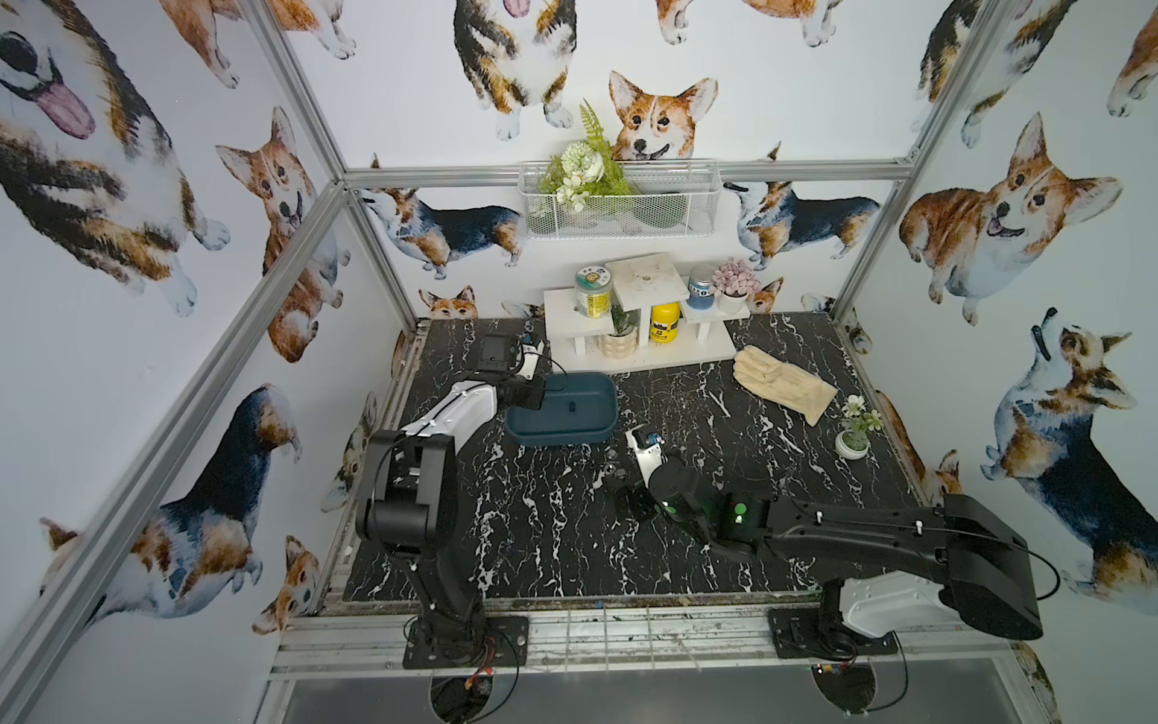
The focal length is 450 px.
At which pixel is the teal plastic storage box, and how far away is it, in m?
(582, 409), 1.054 m
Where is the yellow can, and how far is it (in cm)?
(666, 317), 109.5 cm
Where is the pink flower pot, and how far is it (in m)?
(732, 284), 0.946 m
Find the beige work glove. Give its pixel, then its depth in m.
(797, 390), 1.084 m
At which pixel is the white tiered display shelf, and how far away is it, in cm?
(651, 319), 109.8 cm
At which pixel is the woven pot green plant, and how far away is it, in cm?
(622, 343), 108.1 cm
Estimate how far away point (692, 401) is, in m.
1.066
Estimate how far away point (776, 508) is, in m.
0.564
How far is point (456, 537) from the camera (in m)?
0.862
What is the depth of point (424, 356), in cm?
116.8
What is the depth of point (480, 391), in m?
0.661
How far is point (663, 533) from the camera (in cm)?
87.1
